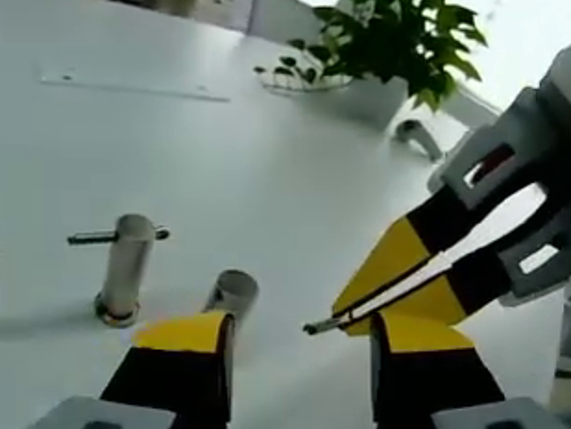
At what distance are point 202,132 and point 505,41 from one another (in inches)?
95.93

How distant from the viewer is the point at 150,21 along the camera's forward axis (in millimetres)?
849

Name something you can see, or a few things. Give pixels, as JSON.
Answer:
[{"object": "cotter pin", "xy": [322, 324]}]

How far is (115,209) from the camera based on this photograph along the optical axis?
271 millimetres

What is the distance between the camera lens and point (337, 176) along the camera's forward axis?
51.2cm

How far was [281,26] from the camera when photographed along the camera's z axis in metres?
1.389

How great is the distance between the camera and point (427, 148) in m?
0.849

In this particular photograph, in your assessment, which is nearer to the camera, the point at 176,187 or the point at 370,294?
the point at 370,294

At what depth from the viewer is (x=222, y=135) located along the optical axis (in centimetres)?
46.5

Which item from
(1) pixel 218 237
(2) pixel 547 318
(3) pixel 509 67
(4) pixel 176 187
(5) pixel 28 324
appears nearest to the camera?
(5) pixel 28 324

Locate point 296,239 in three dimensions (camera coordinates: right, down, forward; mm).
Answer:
(10, 22, 349)

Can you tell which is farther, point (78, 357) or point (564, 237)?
point (78, 357)

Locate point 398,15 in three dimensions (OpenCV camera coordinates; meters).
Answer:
(0.264, -0.451, 0.794)

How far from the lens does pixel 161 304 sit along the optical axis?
0.738 feet

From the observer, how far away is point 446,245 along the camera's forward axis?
0.483 ft

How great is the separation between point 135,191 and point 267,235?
0.115 metres

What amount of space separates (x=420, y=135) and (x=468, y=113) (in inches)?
68.22
